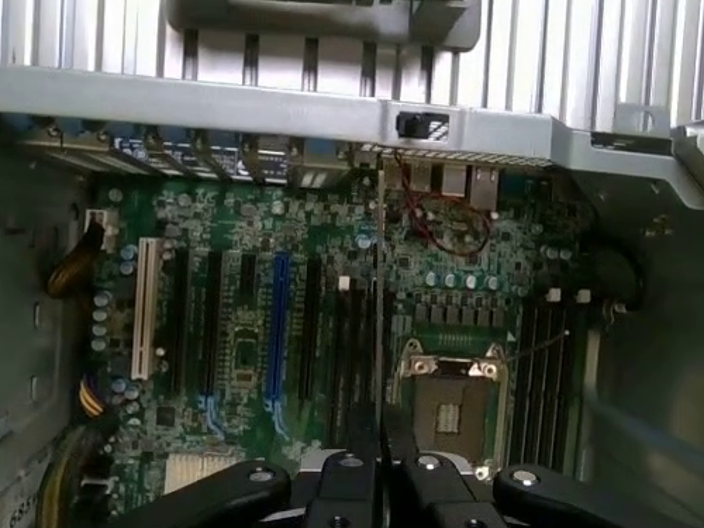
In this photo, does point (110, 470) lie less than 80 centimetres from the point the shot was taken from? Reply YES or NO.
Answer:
YES
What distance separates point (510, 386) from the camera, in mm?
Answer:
approx. 376 millimetres
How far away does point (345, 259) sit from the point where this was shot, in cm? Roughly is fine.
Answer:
approx. 36 centimetres
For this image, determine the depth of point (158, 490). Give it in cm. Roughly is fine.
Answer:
approx. 35 centimetres
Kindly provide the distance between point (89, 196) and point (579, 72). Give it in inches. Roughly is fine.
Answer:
approx. 13 inches
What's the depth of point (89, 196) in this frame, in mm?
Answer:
approx. 337 millimetres
